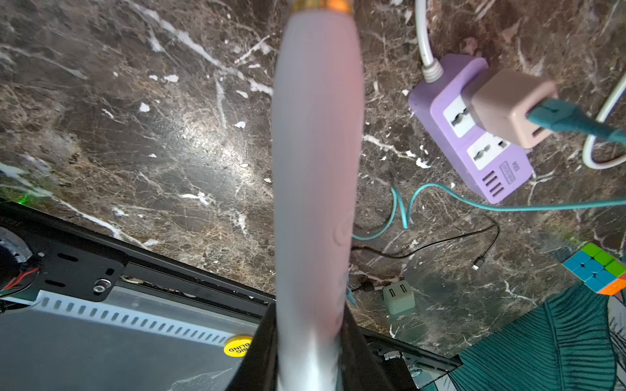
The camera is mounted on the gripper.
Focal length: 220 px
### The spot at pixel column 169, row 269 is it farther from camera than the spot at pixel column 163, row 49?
Yes.

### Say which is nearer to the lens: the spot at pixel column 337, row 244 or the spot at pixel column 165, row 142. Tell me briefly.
The closer one is the spot at pixel column 337, row 244.

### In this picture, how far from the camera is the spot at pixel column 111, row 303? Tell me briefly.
The depth is 255 mm.

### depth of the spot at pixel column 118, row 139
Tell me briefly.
Looks like 172 mm.

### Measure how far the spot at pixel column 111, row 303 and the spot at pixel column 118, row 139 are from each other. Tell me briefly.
Close to 199 mm.

